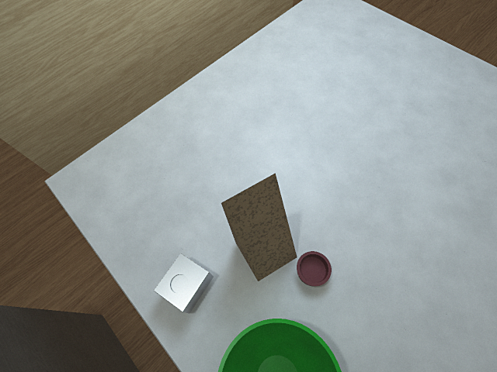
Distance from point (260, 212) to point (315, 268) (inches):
6 inches
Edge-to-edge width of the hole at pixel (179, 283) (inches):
1 inch
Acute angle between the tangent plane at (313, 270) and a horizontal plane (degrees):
0 deg
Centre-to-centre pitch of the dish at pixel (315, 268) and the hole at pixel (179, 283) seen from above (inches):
8 inches
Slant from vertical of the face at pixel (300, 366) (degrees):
40 deg
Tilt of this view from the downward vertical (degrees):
26 deg
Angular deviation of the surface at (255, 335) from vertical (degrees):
23 deg
